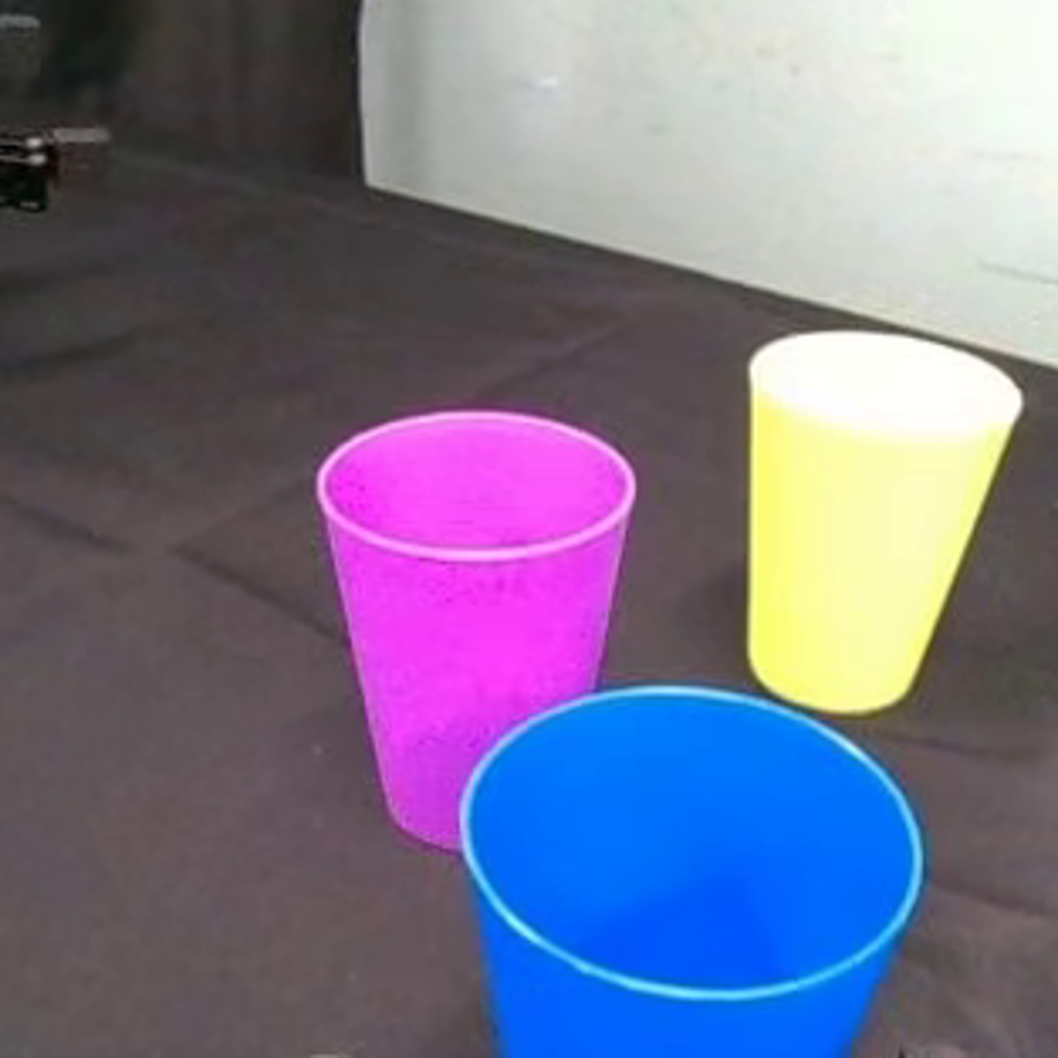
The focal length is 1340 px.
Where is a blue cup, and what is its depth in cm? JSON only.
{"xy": [698, 863], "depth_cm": 22.5}
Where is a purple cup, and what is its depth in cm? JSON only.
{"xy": [471, 522], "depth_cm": 30.5}
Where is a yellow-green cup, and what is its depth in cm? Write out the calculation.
Position in the image: (853, 623)
Endpoints: (882, 709), (887, 337)
Apparent span = sqrt((887 - 882)^2 + (709 - 337)^2) = 372 px
Actual span ≈ 9.5 cm
Distance = focal length * actual span / apparent span = 1340 * 9.5 / 372 = 34.2 cm
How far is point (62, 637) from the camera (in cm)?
36.4
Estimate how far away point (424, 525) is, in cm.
30.1
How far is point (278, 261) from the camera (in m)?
0.632
